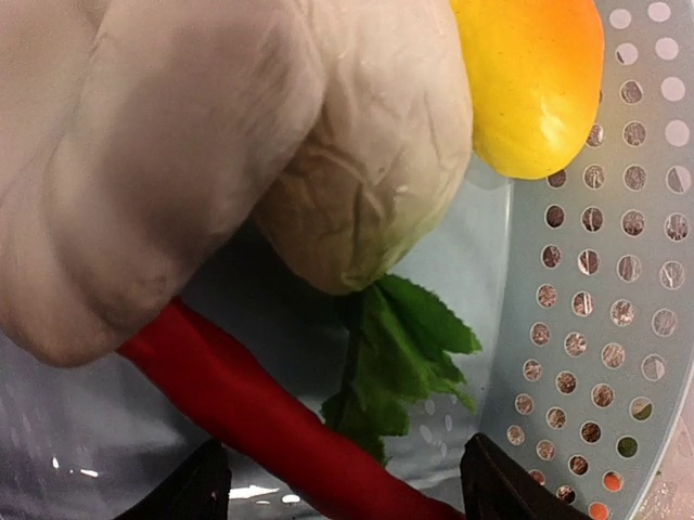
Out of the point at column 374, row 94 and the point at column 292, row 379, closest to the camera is the point at column 374, row 94.
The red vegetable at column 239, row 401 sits 6.6 cm from the camera.
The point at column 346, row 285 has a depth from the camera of 7.6 cm.
